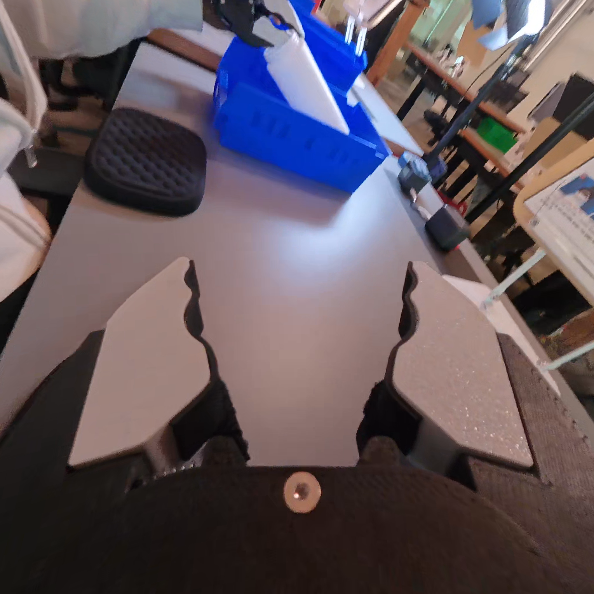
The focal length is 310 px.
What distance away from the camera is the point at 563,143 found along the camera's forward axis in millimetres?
1604

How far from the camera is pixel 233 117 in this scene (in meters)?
0.44

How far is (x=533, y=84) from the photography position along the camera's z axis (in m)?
4.42

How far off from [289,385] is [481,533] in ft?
0.85

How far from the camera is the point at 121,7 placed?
1.220 feet

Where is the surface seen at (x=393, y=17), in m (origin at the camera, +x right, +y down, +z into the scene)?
(1.150, -3.319, 3.463)

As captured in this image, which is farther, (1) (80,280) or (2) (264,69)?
(2) (264,69)

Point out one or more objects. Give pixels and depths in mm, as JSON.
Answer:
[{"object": "bottle", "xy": [303, 86], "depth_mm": 496}, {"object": "grey table", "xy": [291, 287], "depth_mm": 375}, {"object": "white sleeve", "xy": [82, 0], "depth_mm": 344}, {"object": "blue bin", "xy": [291, 142], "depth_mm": 487}]

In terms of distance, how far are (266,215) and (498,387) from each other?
15.65 inches

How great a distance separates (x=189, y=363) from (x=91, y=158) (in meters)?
0.35

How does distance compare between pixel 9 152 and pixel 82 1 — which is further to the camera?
pixel 82 1

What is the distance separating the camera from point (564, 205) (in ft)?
1.45

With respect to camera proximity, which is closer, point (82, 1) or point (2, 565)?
point (2, 565)

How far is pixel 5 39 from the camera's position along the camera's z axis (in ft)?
0.69

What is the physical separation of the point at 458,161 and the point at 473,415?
2.85 m

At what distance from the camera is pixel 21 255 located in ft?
0.84

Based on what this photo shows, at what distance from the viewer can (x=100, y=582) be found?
0.04m

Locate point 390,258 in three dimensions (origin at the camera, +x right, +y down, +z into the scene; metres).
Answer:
(0.159, -0.068, 0.523)
